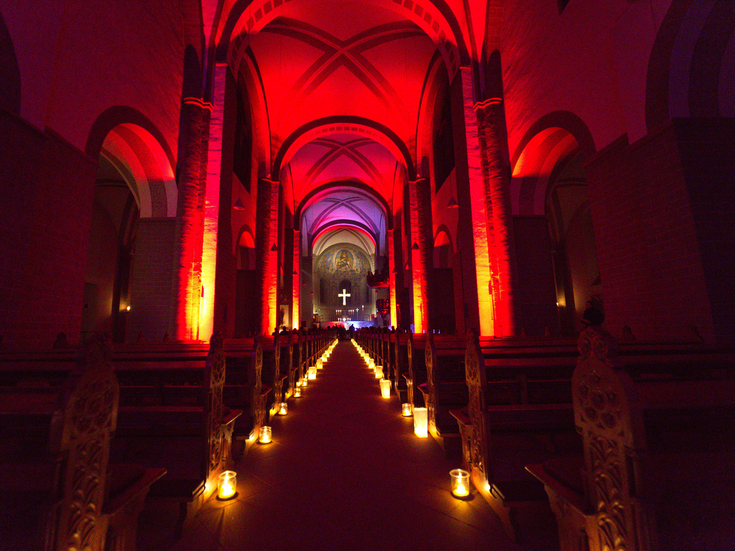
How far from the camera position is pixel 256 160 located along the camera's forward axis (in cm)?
1144

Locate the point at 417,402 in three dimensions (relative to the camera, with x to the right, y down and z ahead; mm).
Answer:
(472, 1218, 3353)

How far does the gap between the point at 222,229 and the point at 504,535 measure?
22.4ft

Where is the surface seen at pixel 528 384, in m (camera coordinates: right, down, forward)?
(1.16, 0.79, 2.59)

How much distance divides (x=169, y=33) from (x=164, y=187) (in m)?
3.00

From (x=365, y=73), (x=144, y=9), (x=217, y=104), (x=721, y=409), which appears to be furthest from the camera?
(x=365, y=73)

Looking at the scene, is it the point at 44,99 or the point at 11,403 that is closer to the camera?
the point at 11,403

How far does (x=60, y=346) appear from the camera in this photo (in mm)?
3234

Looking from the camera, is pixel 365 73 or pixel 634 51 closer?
pixel 634 51

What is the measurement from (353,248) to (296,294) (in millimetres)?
16422

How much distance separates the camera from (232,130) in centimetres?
774

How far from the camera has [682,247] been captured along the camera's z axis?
4.01 metres

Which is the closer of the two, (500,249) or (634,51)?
(634,51)

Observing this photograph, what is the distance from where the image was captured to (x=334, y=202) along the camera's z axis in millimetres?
23243

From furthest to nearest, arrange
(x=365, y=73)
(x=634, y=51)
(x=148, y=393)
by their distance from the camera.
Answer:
1. (x=365, y=73)
2. (x=634, y=51)
3. (x=148, y=393)

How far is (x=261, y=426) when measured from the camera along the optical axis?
9.21 ft

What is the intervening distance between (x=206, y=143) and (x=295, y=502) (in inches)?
282

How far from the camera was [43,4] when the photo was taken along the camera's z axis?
3.84 m

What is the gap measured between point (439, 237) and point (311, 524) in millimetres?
10426

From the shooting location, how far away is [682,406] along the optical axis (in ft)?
4.19

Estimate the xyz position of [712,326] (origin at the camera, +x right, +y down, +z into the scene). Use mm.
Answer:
(3484, 514, 3693)

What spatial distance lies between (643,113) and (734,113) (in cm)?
84

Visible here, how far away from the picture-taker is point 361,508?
1.77 meters
